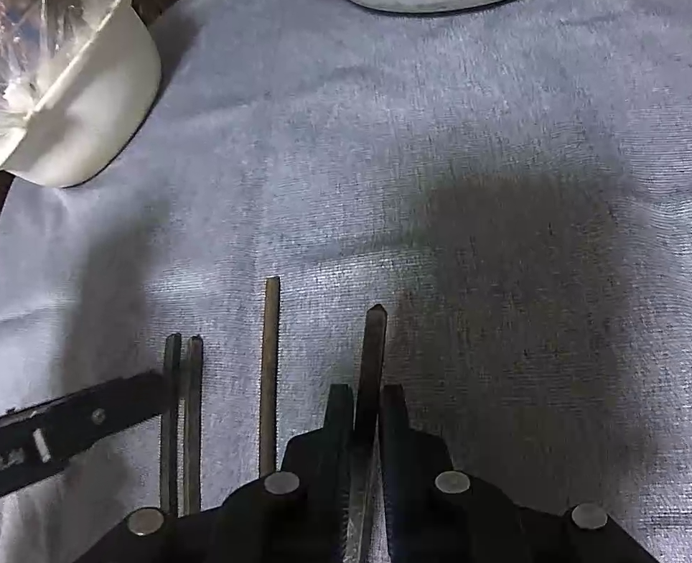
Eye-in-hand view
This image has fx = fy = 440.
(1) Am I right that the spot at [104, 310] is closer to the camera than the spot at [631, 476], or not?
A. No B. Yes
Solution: A
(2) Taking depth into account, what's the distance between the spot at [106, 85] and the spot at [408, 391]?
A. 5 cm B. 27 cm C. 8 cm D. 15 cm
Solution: B
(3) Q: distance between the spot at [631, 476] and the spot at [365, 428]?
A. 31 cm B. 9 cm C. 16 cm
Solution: B
